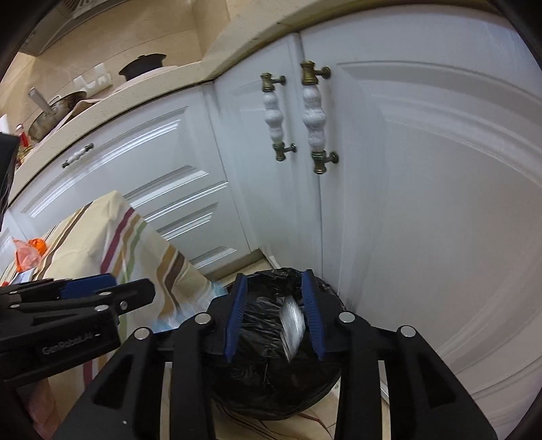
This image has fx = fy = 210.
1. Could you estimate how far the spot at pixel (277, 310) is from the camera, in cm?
39.5 centimetres
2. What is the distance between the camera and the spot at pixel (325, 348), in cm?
6.4 centimetres
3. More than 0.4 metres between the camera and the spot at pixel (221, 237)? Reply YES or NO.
YES
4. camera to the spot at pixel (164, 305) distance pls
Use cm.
29.2 centimetres
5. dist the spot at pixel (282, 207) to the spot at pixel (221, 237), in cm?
37.8 centimetres
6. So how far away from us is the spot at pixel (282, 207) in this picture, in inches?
16.2 inches
